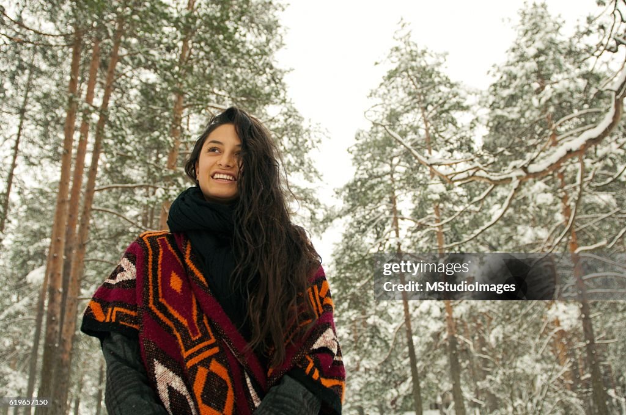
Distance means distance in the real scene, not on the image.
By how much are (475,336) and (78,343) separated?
16942mm

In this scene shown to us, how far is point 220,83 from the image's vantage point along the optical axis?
968cm

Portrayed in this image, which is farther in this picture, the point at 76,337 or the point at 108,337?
the point at 76,337

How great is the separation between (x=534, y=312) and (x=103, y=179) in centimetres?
1319

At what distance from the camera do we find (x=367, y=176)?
48.8ft

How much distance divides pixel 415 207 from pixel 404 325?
18.1 ft

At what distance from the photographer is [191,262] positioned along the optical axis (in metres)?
1.50

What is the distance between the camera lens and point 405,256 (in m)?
12.6

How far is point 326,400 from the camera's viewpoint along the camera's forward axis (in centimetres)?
137

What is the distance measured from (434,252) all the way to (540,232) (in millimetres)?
2853

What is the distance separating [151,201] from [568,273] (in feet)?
32.5

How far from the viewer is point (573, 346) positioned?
1197cm

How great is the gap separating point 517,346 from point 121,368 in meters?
11.9

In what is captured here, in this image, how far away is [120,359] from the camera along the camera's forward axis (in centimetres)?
133

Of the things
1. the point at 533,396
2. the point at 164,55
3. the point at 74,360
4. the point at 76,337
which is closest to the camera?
the point at 164,55

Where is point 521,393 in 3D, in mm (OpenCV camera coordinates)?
(5495, 4916, 11781)

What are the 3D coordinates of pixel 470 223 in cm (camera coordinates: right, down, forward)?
(460, 46, 1309)

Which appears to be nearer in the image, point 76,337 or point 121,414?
point 121,414

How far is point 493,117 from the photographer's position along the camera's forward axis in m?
12.3

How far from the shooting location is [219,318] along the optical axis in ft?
4.61

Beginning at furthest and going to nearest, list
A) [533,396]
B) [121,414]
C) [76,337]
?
[76,337], [533,396], [121,414]

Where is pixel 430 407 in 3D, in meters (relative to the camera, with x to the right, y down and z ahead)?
(9.37, 16.08, 35.84)

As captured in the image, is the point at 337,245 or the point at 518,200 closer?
the point at 518,200
